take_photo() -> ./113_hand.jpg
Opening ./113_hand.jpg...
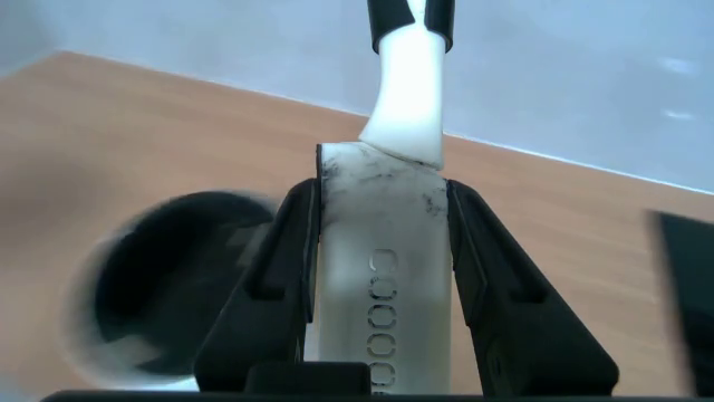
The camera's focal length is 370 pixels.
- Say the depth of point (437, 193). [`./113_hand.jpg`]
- 13.1 centimetres
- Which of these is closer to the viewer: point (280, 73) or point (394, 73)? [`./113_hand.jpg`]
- point (394, 73)
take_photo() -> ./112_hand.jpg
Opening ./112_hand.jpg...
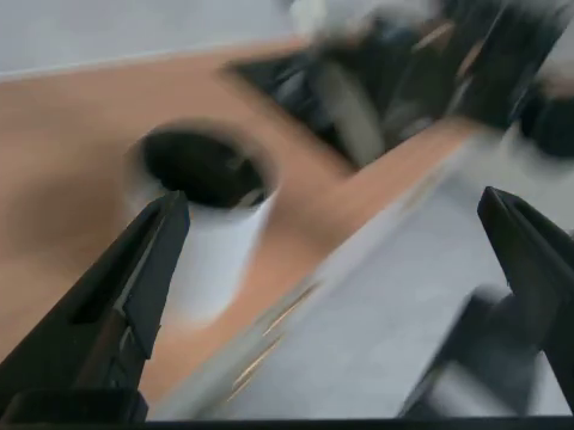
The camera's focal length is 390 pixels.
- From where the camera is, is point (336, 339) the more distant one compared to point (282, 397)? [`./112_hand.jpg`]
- yes
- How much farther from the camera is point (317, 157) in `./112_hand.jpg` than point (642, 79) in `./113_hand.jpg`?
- 35.1 centimetres
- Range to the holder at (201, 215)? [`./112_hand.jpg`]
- 34.6 centimetres
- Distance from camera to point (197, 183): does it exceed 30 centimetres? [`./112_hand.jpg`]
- yes
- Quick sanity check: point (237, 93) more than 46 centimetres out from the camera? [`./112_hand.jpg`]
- yes
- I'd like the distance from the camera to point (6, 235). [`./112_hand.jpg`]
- 49.5 centimetres
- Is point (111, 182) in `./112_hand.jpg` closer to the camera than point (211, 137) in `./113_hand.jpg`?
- yes
